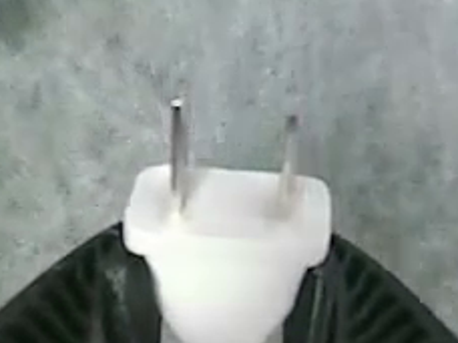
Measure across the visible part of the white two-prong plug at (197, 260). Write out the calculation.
True span ≈ 2.3 cm
Endpoints: (122, 225), (291, 305)
Span in the image = √((291 − 122)² + (305 − 225)²) = 187 px
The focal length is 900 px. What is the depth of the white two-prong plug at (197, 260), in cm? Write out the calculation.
Depth = focal length × true span ÷ span in the image = 900 × 2.3 ÷ 187 = 11.1 cm
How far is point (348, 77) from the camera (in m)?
0.214
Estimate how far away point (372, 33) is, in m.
0.214
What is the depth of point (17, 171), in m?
0.192
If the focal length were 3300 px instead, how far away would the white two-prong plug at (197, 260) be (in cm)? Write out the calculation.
Depth = focal length × true span ÷ span in the image = 3300 × 2.3 ÷ 187 = 40.6 cm
